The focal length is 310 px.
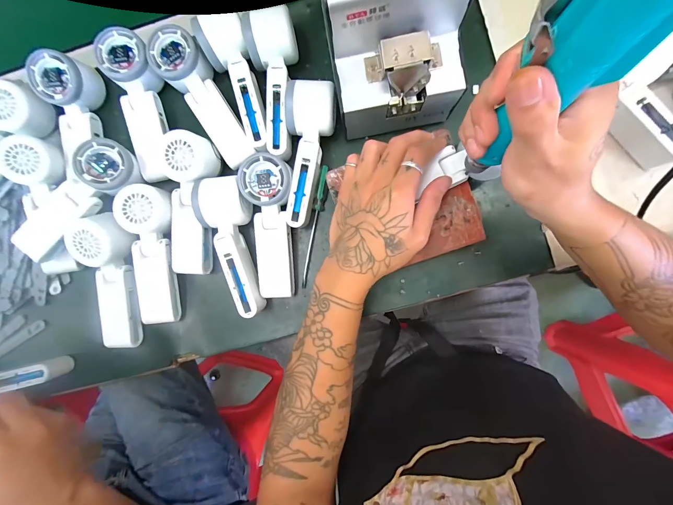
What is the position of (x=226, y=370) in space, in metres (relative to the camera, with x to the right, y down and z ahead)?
(-0.409, 0.437, 1.134)

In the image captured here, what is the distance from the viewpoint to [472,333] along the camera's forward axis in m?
0.515

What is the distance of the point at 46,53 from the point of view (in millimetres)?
359

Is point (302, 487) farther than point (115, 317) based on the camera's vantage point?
No

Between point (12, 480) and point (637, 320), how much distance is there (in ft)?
1.948

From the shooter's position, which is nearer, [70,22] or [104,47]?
[104,47]

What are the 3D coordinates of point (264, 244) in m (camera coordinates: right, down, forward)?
(-0.085, -0.009, 0.363)

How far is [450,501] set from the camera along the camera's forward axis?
9.34 inches

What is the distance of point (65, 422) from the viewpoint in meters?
0.329

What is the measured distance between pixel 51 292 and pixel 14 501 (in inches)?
8.94

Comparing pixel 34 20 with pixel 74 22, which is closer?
pixel 34 20

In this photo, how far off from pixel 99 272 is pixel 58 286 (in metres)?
0.097

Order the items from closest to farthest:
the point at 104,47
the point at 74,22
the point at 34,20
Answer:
the point at 104,47 < the point at 34,20 < the point at 74,22

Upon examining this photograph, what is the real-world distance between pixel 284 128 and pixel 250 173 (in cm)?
6.8

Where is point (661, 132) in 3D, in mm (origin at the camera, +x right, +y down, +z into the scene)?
(336, -124, 317)

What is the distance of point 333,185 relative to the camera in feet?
1.132

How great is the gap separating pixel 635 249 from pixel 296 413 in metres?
0.327

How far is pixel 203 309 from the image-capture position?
39.8 centimetres

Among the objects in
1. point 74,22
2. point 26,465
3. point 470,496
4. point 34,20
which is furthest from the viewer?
point 74,22

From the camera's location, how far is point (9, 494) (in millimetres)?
290

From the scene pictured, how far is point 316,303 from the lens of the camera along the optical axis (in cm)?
30.9

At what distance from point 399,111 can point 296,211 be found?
0.511ft

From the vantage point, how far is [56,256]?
0.397 metres
